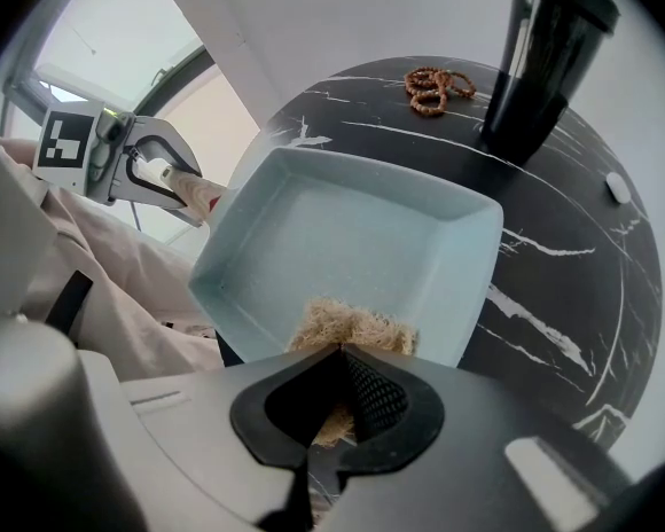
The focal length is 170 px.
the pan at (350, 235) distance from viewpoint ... 13.7 centimetres
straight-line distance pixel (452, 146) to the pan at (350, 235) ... 15.1 centimetres
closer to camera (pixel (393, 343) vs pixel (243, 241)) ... pixel (393, 343)
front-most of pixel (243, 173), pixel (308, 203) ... pixel (308, 203)
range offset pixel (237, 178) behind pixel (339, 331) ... 8.5 centimetres
